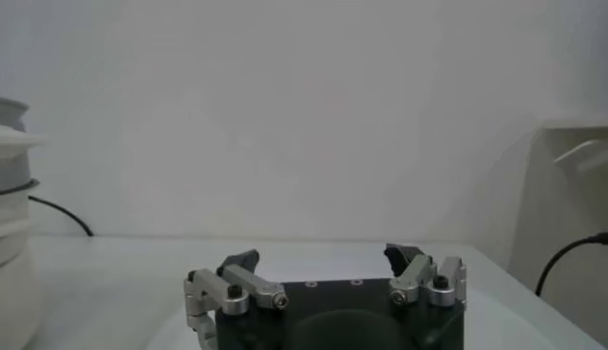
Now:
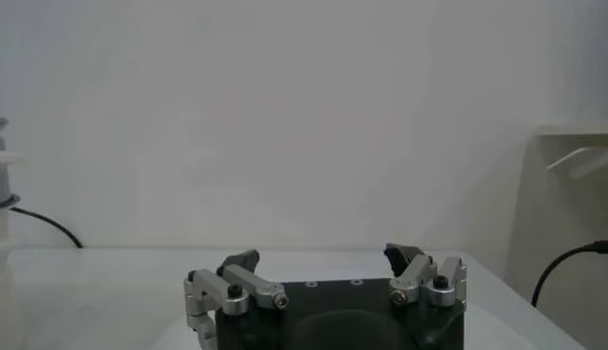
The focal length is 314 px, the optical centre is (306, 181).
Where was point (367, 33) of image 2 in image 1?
[375, 26]
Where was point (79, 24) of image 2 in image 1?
[91, 16]
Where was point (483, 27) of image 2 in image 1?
[491, 19]
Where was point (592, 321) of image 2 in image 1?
[596, 314]
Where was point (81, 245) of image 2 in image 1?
[92, 234]
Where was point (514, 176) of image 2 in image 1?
[520, 169]
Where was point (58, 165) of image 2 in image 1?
[70, 155]
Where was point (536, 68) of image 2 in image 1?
[544, 61]
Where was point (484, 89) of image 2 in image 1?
[491, 82]
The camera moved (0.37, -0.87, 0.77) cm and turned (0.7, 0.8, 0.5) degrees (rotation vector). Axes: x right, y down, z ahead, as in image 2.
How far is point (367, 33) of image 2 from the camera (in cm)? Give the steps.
Same point in image 1: (375, 26)
Lens distortion: small
Corrected for the turn = (375, 26) rotated by (-0.7, -0.8, -0.5) degrees = (369, 31)
Shift in x = 369 − 367 = 2 px, too small to triangulate
Estimated depth ≈ 50.5 cm
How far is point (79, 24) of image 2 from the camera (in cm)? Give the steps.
Same point in image 1: (91, 16)
Lens distortion: small
Corrected for the turn = (91, 16) rotated by (-0.7, -0.8, -0.5) degrees = (84, 21)
Shift in x = 84 − 79 = 5 px, too small to triangulate
Estimated depth ≈ 52.8 cm
